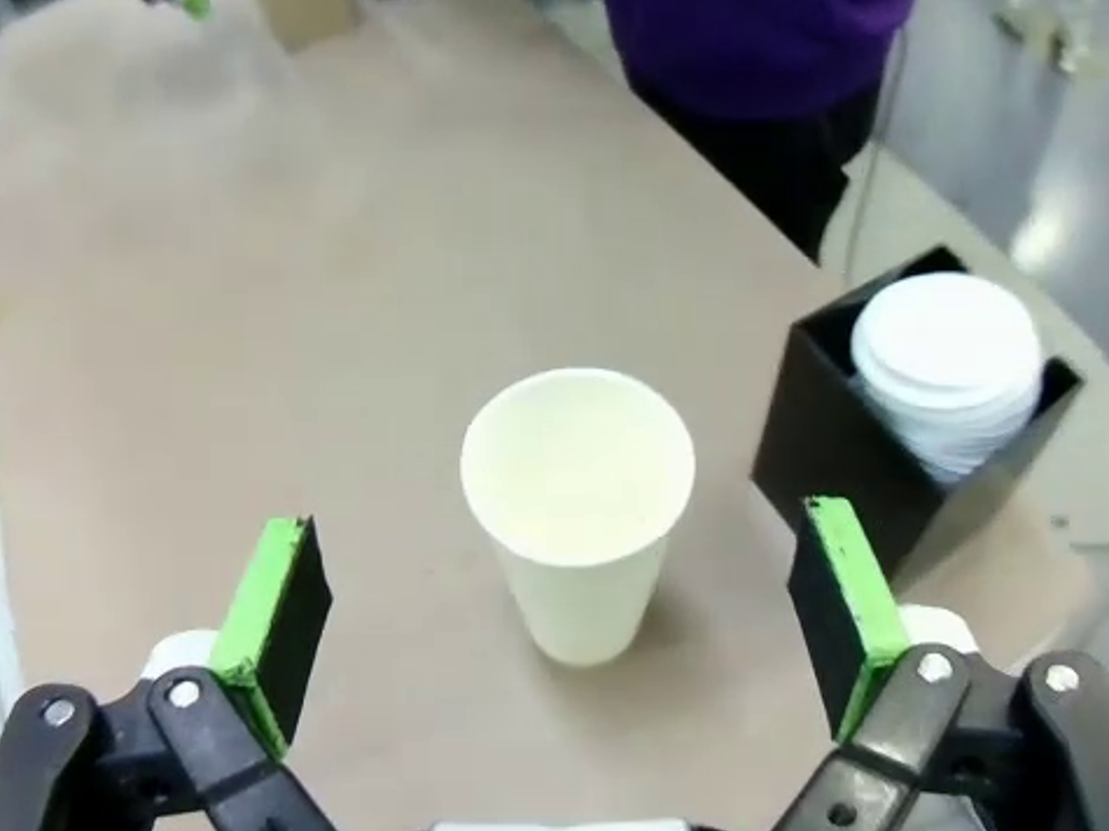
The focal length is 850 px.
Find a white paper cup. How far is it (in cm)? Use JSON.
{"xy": [577, 517], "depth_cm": 39.8}
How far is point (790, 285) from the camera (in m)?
0.582
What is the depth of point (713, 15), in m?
0.674
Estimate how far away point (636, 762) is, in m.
0.386
